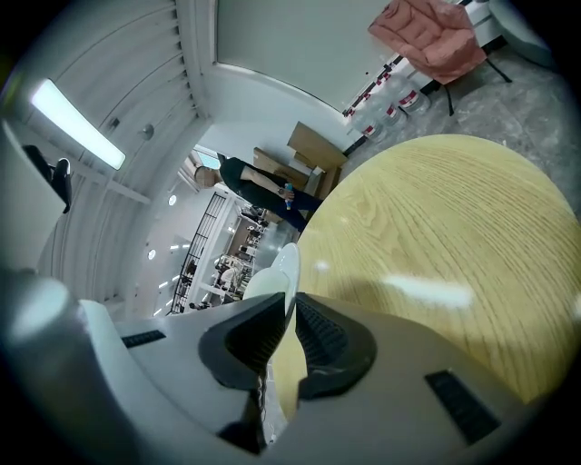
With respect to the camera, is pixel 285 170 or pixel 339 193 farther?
pixel 285 170

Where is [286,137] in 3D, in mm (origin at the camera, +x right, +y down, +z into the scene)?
(-86, -1546, 2090)

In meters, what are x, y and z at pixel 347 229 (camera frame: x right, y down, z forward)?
(0.109, 0.002, 0.257)

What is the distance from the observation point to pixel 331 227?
31.3 cm

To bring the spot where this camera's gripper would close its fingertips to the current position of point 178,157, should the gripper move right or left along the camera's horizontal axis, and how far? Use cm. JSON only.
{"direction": "left", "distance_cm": 191.6}

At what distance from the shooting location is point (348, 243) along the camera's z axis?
0.237 meters

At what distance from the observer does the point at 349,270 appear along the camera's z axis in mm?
206

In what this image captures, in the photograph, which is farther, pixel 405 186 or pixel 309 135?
pixel 309 135

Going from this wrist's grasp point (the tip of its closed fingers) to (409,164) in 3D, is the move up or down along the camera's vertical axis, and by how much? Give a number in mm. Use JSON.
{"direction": "up", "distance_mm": 153}

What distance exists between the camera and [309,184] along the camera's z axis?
8.381 ft

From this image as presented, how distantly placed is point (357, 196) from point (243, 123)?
265.7cm

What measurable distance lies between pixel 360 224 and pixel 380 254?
0.074 metres

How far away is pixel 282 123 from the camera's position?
6.009 feet

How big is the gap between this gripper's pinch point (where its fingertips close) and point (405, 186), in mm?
217

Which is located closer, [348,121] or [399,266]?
[399,266]

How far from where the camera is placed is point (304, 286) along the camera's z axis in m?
0.305

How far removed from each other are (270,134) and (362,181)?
245.9cm

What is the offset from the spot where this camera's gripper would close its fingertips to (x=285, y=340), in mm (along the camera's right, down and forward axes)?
(-6, 196, 150)

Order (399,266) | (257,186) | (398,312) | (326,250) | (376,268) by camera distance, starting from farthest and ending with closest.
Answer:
(257,186) → (326,250) → (376,268) → (399,266) → (398,312)

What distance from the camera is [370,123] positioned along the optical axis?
3.825ft

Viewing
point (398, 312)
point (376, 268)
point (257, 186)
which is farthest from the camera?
point (257, 186)

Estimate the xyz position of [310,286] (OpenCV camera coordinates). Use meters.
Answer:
(0.040, 0.126, 0.284)

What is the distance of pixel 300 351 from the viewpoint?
20.0 centimetres

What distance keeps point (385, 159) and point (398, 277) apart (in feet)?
0.736

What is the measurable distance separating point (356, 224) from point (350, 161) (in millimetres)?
2025

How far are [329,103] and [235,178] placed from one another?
1631 mm

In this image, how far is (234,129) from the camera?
7.183ft
